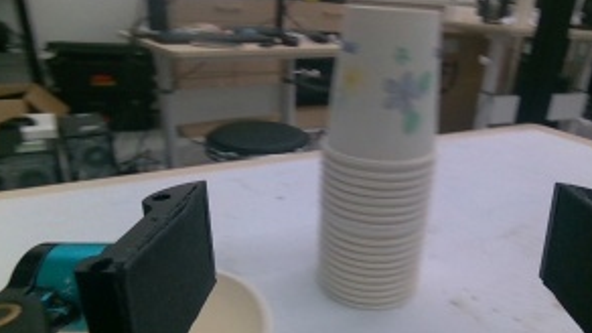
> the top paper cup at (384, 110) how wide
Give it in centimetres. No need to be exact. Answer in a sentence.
Edge to edge, the top paper cup at (384, 110) spans 6 cm.
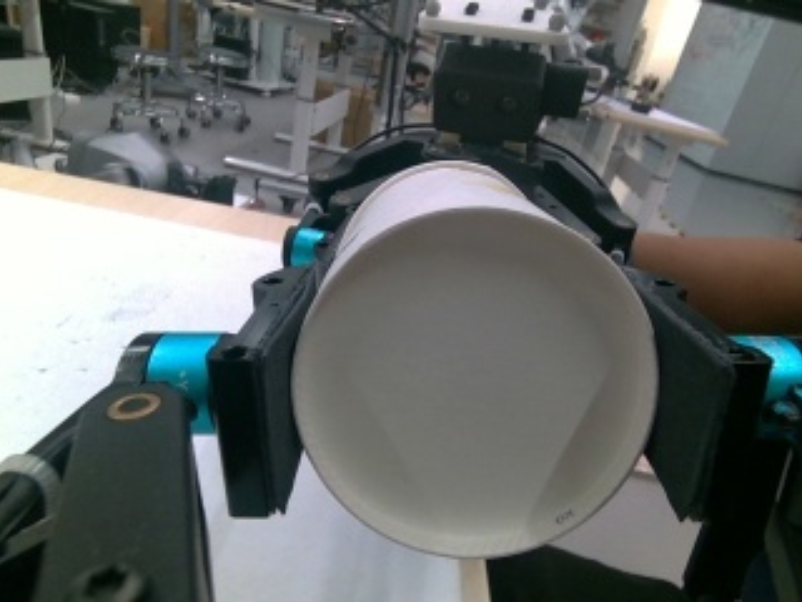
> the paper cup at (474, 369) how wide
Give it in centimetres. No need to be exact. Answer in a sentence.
Edge to edge, the paper cup at (474, 369) spans 6 cm.
